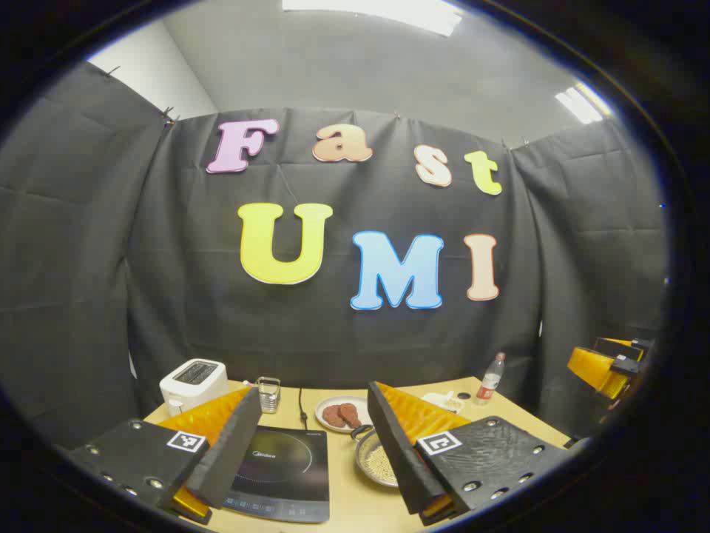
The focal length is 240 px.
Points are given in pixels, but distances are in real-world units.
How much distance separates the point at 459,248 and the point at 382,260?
1.150 feet

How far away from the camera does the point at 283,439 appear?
1.337 ft

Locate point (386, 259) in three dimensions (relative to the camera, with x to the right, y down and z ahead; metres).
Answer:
(0.114, -0.029, 0.847)

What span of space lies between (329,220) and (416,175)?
1.446 feet

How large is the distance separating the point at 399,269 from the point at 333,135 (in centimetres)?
67.6

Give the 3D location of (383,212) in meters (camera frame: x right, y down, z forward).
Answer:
(0.110, -0.225, 0.858)

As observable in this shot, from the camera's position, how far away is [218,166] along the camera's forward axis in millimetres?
745

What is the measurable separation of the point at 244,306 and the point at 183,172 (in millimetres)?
684

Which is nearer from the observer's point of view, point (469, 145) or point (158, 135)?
point (158, 135)

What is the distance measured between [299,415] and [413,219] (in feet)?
2.884

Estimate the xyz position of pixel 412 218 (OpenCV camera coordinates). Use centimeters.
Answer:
(22.5, -20.7, 87.9)

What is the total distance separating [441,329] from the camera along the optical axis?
879 mm

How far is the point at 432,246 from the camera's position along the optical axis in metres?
0.887

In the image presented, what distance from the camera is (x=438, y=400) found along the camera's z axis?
2.336 ft

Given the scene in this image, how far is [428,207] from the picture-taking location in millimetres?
897

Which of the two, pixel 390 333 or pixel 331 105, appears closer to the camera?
pixel 390 333

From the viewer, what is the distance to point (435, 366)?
2.853ft

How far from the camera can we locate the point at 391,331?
83.8 centimetres

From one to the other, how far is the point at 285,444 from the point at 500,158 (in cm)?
166.0

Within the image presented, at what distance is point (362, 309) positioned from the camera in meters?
0.821

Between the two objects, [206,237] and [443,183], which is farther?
[443,183]
